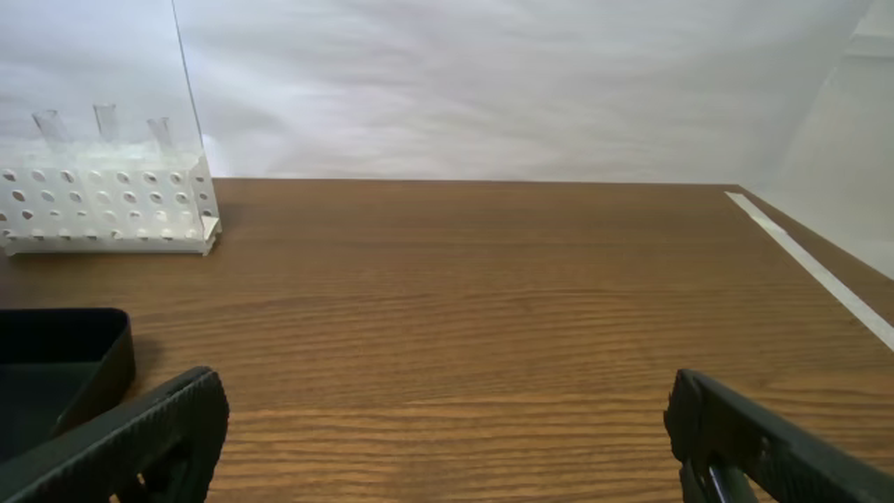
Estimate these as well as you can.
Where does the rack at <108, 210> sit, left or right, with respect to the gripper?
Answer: Left, judging by the image.
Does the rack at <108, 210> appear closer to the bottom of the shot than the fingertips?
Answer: No.
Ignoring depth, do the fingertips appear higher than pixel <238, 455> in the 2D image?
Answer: Yes.
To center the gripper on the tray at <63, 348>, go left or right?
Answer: left
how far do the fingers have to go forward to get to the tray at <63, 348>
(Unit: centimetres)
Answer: Approximately 13.6 cm.
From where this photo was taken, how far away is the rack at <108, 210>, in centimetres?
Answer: Estimated at 40.6 cm.
